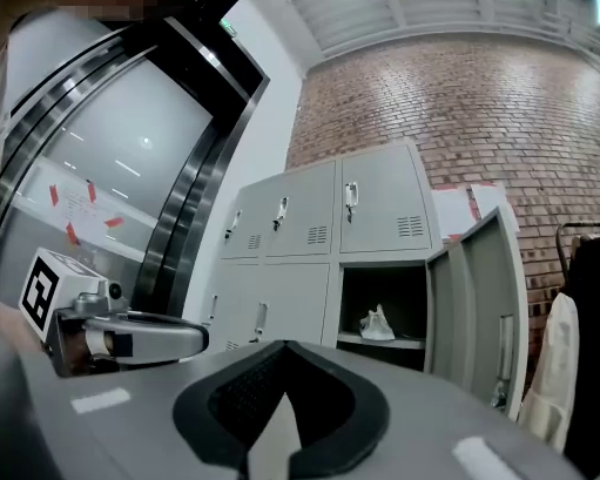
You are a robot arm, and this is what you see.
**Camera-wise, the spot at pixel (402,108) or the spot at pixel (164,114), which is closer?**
the spot at pixel (164,114)

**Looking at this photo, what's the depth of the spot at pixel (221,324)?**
64.0 cm

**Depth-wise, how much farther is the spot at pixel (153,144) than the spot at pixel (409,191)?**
25.5 cm

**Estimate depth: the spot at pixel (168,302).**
59.5 cm

